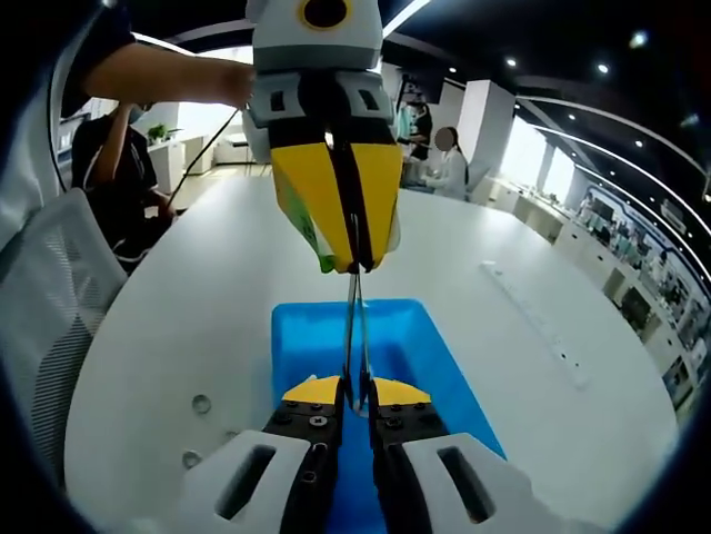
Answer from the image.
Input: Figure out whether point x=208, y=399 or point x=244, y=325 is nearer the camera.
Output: point x=208, y=399
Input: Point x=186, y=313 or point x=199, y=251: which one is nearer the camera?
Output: point x=186, y=313
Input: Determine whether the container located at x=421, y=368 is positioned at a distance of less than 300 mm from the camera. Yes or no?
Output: Yes.
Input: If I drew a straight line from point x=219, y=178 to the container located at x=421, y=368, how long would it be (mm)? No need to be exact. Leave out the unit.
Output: 3705
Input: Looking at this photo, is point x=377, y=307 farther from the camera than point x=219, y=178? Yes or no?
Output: No.
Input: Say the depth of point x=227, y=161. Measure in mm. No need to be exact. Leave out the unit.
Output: 3419
